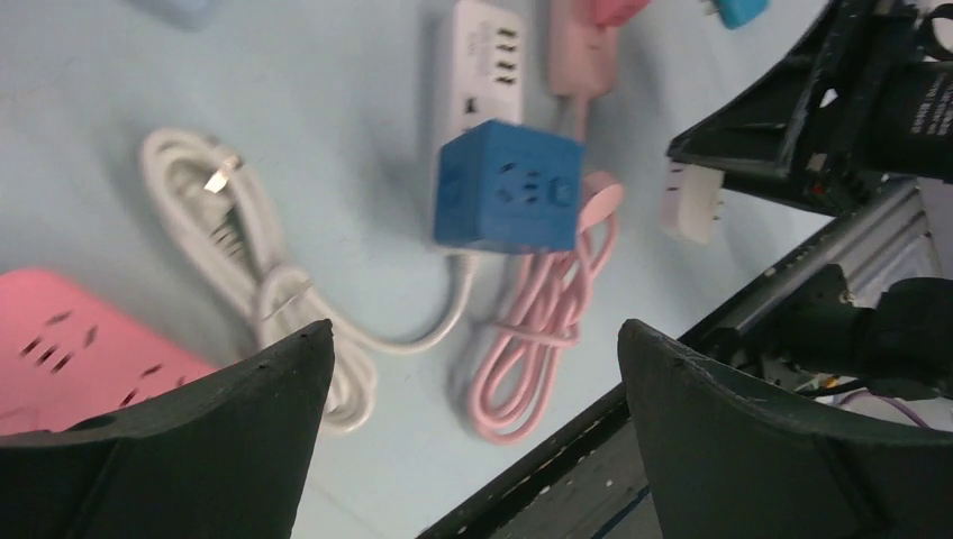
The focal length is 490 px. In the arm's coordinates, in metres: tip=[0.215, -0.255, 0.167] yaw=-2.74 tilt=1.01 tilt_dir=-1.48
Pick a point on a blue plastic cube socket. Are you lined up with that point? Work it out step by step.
Blue plastic cube socket: pixel (510, 165)
Spot straight below the gripper: (360, 318)
Gap right in the picture ~ 0.051 m
Gap up in the picture ~ 0.076 m
Picture right, in the arm's axes = (cos(yaw), sin(yaw)) = (cos(-2.74), sin(-2.74)) = (-0.920, -0.391)
Picture up, in the arm's axes = (-sin(yaw), cos(yaw)) = (0.391, -0.920)
Move = gap right * picture right + gap up * picture up = 0.051 * (-0.920, -0.391) + 0.076 * (0.391, -0.920) = (-0.017, -0.090) m
Goal = tip + move = (0.215, -0.255) + (-0.017, -0.090) = (0.198, -0.345) m
Length of the move = sqrt((-0.017)**2 + (-0.090)**2) = 0.092 m
Lined up (within 0.02 m)? 0.092 >= 0.02, so no
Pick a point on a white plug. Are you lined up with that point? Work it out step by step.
White plug: pixel (692, 185)
Spot straight below the gripper: (360, 318)
Gap right in the picture ~ 0.200 m
Gap up in the picture ~ 0.087 m
Picture right, in the arm's axes = (cos(yaw), sin(yaw)) = (cos(-2.74), sin(-2.74)) = (-0.920, -0.391)
Picture up, in the arm's axes = (-sin(yaw), cos(yaw)) = (0.391, -0.920)
Move = gap right * picture right + gap up * picture up = 0.200 * (-0.920, -0.391) + 0.087 * (0.391, -0.920) = (-0.150, -0.158) m
Goal = tip + move = (0.215, -0.255) + (-0.150, -0.158) = (0.065, -0.413) m
Length of the move = sqrt((-0.150)**2 + (-0.158)**2) = 0.218 m
Lined up (within 0.02 m)? 0.218 >= 0.02, so no
